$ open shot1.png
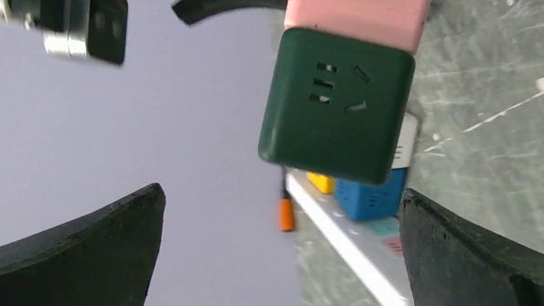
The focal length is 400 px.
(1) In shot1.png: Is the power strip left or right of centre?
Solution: right
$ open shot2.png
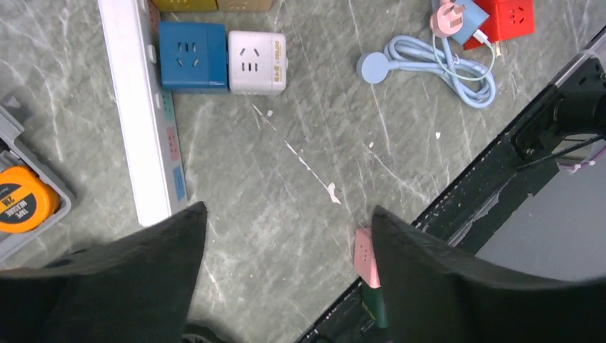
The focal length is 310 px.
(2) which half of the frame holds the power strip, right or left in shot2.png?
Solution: left
